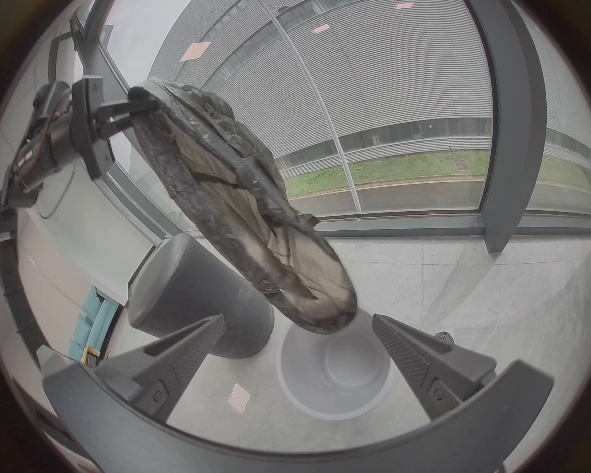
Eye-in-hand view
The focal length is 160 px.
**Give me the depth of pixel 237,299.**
Around 447 millimetres.

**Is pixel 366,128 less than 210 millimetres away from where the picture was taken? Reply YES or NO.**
NO

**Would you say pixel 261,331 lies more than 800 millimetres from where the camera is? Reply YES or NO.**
NO

